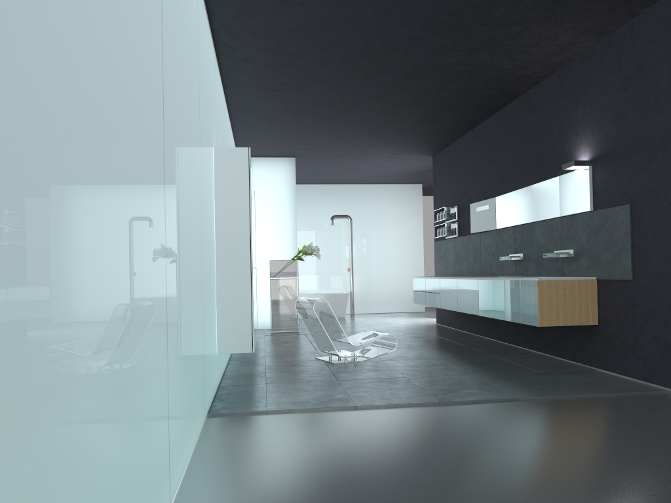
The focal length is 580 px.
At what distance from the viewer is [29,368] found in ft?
4.09

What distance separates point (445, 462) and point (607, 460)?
1017 mm

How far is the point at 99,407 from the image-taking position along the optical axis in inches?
69.8

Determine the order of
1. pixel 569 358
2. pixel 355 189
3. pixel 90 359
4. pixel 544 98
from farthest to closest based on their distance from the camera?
pixel 355 189 > pixel 544 98 > pixel 569 358 > pixel 90 359

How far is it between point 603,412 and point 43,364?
469 centimetres

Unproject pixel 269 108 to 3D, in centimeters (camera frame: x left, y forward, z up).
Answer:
(103, 905, 243)

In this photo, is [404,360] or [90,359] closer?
[90,359]

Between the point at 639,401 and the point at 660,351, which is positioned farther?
the point at 660,351

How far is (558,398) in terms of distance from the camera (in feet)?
17.8

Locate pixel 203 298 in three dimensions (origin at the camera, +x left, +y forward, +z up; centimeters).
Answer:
(111, 490, -29)

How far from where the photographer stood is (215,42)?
21.1 feet

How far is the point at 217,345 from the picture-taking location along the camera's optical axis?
20.3 feet

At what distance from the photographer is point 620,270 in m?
6.31

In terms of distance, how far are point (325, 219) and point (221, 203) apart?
34.8ft

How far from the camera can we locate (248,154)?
6349 mm

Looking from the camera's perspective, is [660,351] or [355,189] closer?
[660,351]

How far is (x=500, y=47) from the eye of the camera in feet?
22.2

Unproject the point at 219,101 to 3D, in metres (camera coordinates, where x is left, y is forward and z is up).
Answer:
(1.47, 7.40, 2.07)

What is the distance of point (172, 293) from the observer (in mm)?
3217

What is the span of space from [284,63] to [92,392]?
614 cm

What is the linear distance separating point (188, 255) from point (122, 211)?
6.12 ft

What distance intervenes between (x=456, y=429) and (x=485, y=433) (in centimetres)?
23

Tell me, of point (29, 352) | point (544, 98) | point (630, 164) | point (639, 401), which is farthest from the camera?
point (544, 98)
